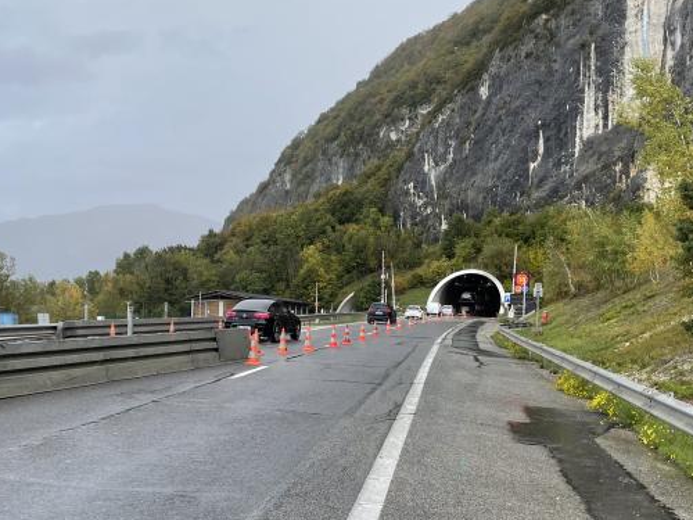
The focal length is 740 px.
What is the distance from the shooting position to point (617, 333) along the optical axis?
25085mm

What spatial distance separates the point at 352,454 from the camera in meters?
7.33

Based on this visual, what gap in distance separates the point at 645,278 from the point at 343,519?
132 feet

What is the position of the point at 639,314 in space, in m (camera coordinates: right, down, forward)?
(10.89, 2.07, 28.61)

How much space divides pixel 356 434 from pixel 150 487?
3.24m

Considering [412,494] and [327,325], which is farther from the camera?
[327,325]

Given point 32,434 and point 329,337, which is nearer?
point 32,434

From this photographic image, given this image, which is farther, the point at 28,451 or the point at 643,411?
the point at 643,411

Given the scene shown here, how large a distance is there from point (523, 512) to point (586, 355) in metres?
17.2

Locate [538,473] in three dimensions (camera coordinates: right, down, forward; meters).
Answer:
(1.79, 2.01, 7.00)

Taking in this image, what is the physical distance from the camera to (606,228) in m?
46.9

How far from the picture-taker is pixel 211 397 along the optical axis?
11504 millimetres

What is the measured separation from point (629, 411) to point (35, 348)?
9206 millimetres

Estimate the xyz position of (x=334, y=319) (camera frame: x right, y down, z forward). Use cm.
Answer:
(-113, 545, 6721)

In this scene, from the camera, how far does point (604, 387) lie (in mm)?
11951

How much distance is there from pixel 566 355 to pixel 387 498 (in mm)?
11715

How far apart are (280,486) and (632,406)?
6.39m

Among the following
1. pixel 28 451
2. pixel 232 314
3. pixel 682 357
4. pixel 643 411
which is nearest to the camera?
pixel 28 451

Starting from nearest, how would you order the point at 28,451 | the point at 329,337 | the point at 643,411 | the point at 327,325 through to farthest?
1. the point at 28,451
2. the point at 643,411
3. the point at 329,337
4. the point at 327,325

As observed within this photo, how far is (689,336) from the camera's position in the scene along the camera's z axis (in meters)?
17.7

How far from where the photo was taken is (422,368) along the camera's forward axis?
18.3m

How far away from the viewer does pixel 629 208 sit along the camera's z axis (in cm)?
7468

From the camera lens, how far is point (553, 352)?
719 inches
